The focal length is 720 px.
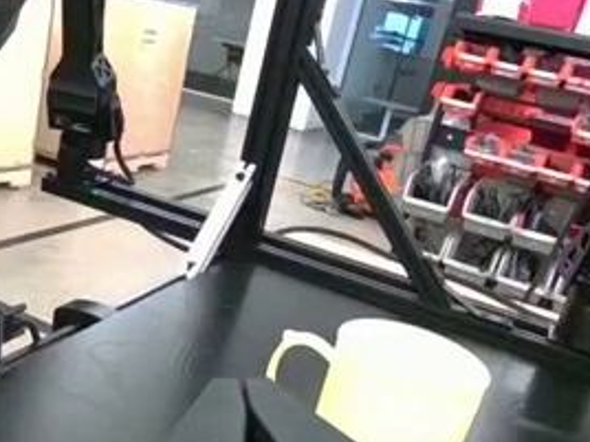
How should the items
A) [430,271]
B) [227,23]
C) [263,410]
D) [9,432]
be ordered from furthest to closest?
[227,23] > [430,271] > [9,432] > [263,410]

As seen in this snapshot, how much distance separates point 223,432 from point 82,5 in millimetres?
733

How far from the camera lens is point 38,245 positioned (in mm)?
2727

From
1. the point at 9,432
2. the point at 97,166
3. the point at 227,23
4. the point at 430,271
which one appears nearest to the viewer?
the point at 9,432

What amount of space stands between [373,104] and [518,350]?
397.2 centimetres

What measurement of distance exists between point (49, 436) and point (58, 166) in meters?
0.53

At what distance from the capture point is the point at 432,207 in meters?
2.32

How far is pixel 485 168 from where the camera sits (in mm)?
2288

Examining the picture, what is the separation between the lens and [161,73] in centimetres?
361.4

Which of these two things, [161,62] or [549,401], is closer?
[549,401]

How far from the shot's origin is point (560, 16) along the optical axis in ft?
7.21

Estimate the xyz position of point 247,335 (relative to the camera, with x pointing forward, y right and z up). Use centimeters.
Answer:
(58.0, -4.0, -9.3)

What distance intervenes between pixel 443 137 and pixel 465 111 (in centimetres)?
10.3

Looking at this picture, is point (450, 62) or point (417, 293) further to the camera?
point (450, 62)

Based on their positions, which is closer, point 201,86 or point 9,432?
point 9,432

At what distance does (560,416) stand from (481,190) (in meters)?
1.77

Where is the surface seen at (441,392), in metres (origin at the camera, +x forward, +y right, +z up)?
(0.386, 0.075, -0.090)

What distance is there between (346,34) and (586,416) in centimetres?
417.2

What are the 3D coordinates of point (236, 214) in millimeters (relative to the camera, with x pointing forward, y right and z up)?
(765, -64, 7)

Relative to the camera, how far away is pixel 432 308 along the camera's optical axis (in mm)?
737

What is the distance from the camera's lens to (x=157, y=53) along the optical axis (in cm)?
355.4

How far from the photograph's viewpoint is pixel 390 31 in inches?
177.36

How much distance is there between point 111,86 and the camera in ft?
2.65
